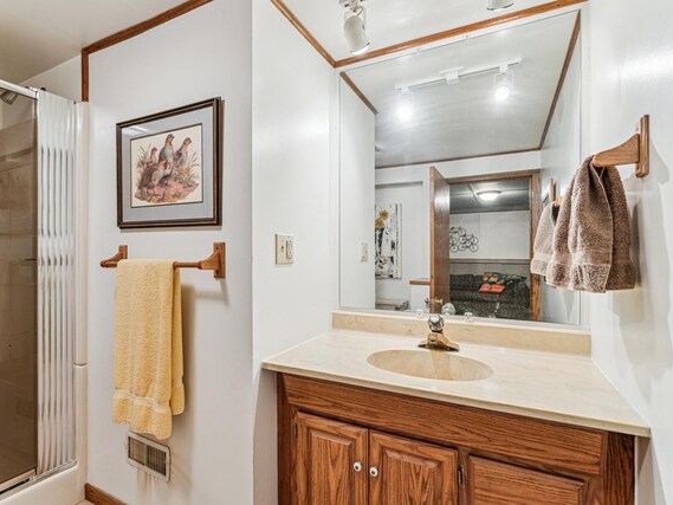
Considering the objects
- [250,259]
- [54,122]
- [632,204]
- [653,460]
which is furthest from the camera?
[54,122]

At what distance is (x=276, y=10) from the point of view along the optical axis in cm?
134

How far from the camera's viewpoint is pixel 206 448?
4.39 feet

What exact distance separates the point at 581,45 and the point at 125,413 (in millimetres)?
2373

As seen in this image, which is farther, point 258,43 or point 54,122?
point 54,122

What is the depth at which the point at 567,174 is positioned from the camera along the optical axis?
141 centimetres

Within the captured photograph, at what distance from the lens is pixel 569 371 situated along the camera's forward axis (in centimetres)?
118

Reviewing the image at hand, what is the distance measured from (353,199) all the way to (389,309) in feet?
2.07

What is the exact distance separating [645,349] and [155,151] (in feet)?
5.86

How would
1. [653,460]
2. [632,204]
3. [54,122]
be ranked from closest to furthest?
[653,460], [632,204], [54,122]

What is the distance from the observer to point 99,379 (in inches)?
64.7

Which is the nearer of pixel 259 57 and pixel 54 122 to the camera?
pixel 259 57

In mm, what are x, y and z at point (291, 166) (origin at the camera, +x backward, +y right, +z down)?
(-1470, -195, -375)

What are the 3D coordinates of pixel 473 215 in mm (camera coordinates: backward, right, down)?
(-1560, 633, -169)

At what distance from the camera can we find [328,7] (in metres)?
1.38

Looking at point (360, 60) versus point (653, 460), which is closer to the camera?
point (653, 460)

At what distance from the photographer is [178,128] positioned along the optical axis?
139cm

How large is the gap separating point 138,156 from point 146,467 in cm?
137

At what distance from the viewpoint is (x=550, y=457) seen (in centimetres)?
93

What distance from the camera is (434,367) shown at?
4.67 feet

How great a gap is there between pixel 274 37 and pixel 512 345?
159cm

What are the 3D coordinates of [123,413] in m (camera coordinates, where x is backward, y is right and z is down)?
(-1.40, -0.88, 0.67)

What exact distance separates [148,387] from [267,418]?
1.63 feet
